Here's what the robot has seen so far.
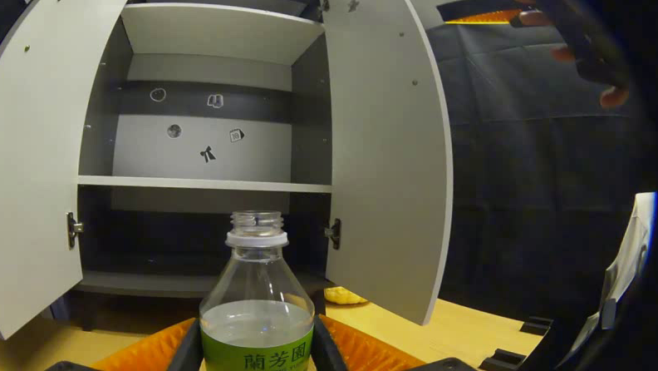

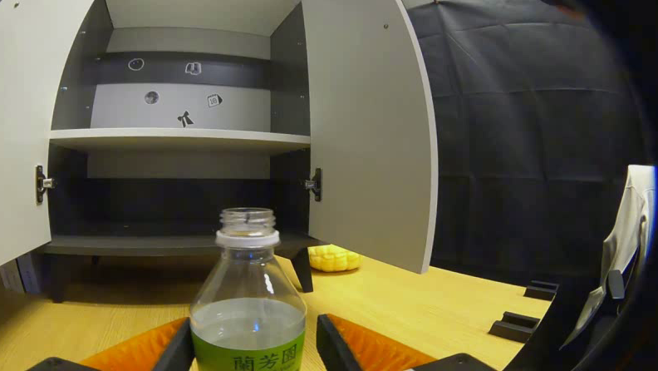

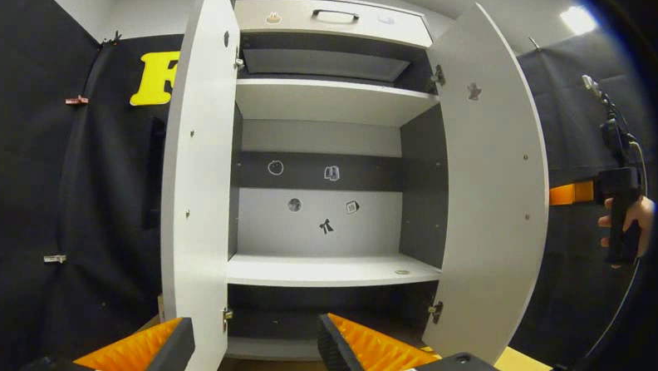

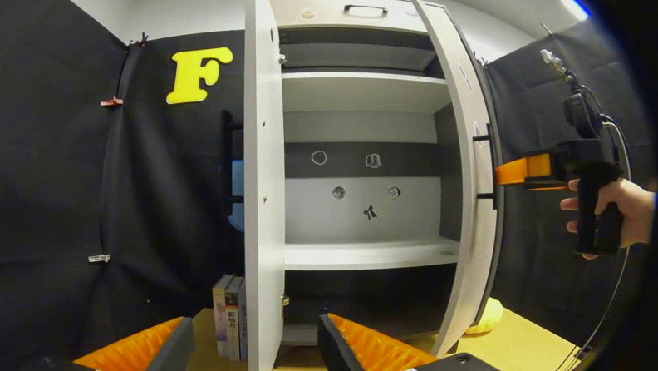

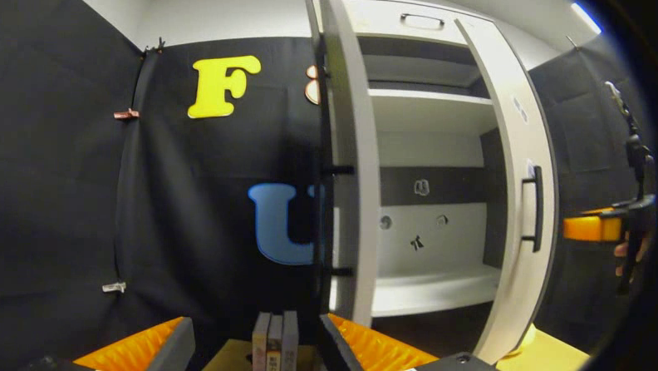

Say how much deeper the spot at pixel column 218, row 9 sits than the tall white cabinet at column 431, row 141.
About 333 mm
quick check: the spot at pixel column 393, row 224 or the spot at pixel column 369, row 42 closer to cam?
The spot at pixel column 369, row 42
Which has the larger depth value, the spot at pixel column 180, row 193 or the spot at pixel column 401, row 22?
The spot at pixel column 180, row 193
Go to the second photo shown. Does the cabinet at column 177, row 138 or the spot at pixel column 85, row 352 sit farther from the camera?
The cabinet at column 177, row 138
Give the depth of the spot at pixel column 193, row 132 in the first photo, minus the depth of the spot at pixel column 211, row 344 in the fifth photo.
-157 mm
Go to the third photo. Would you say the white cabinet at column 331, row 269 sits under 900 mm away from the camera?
Yes
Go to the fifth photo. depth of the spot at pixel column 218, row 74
About 959 mm
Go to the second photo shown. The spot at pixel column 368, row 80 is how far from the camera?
About 351 mm
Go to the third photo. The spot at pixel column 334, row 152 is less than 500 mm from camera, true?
No
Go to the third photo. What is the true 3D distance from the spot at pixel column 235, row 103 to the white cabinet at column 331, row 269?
About 514 mm
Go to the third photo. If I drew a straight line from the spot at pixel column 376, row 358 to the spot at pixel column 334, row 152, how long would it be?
About 739 mm
